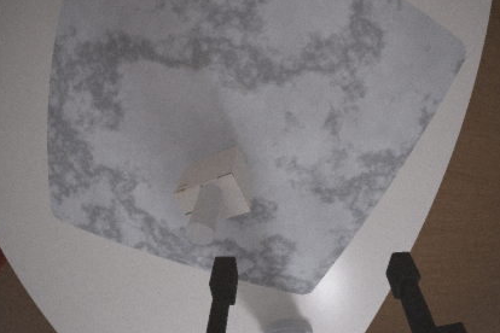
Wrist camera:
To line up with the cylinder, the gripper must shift left.
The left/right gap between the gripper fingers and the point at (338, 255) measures 7 cm right.
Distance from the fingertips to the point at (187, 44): 22 cm.
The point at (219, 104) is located 20 cm from the end effector's fingertips.
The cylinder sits 21 cm from the camera.
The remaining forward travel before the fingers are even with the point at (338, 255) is 19 cm.
